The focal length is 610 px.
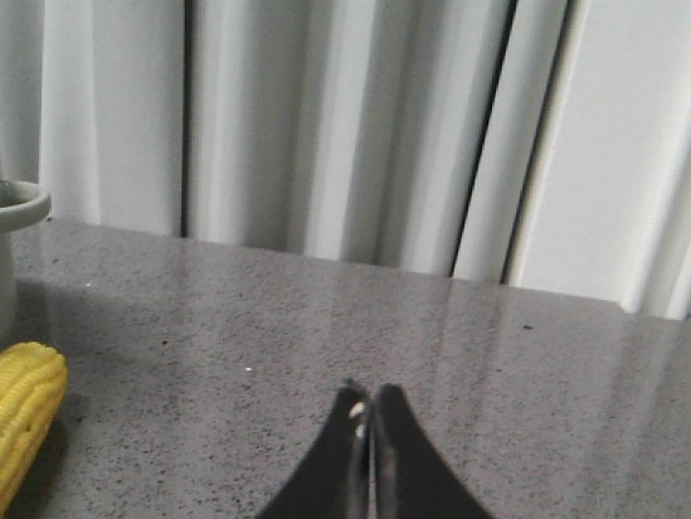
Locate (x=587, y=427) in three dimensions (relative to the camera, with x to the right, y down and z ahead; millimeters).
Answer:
(164, 114, 414)

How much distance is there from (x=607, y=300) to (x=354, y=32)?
388 millimetres

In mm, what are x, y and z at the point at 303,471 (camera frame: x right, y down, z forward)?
(-6, 29, 84)

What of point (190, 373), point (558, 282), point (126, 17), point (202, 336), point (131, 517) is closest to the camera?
point (131, 517)

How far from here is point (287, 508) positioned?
0.249ft

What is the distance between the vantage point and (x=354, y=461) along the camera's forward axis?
0.086 m

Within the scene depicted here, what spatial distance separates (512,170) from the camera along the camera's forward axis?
62.8cm

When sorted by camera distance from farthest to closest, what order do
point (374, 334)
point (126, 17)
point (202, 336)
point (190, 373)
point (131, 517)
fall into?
point (126, 17), point (374, 334), point (202, 336), point (190, 373), point (131, 517)

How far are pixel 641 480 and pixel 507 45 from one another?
0.409 m

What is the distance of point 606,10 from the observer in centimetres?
57.2

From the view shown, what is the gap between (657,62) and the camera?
0.582m

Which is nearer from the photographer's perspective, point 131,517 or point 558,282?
point 131,517

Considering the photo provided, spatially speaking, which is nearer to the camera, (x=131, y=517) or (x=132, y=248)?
(x=131, y=517)

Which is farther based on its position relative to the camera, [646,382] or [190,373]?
[646,382]

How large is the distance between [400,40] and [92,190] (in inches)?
13.69

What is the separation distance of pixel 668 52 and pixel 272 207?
1.384ft

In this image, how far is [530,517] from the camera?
12.80 inches

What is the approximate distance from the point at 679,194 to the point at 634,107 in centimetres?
9.8

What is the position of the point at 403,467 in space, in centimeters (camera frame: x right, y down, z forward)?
(0.8, 2.8, 8.4)

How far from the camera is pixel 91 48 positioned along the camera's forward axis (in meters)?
0.595

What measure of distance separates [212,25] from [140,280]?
0.251 metres

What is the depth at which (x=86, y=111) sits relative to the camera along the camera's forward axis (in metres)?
0.615

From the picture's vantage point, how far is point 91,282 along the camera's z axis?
53.1cm
